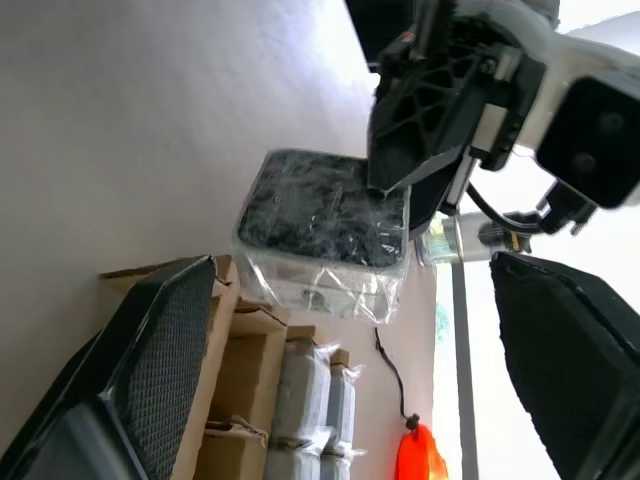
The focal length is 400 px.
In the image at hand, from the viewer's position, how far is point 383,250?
10.8 centimetres

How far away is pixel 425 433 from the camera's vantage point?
47.6 centimetres

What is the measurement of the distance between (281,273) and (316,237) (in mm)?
14

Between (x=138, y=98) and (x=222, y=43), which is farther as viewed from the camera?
(x=222, y=43)

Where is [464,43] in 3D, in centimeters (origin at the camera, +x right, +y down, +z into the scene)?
(5.5, -7.2, 14.4)

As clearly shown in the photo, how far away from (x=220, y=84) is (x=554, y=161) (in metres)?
0.18

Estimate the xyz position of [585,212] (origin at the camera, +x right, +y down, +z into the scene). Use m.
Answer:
(0.117, -0.011, 0.168)

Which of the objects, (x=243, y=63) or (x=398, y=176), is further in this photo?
(x=243, y=63)

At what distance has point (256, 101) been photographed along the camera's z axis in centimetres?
26.9

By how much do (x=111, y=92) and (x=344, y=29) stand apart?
1.301 feet

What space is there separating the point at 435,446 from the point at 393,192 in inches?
18.58

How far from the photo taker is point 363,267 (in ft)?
0.34

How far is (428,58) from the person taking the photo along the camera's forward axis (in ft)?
0.45

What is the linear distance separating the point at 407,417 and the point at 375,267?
443mm

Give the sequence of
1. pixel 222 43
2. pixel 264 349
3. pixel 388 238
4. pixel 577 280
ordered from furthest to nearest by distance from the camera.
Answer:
pixel 222 43, pixel 264 349, pixel 388 238, pixel 577 280

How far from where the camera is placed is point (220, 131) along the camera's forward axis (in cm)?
22.8

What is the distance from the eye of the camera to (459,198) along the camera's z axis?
18.5cm

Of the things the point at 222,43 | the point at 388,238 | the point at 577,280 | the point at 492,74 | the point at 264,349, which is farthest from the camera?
the point at 222,43

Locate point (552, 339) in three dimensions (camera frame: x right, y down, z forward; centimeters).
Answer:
(4.4, 1.9, 7.2)

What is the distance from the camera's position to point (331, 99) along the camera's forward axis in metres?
0.40

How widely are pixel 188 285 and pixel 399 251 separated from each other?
0.182ft

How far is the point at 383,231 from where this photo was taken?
0.11 m

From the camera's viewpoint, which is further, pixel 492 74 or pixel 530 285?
pixel 492 74
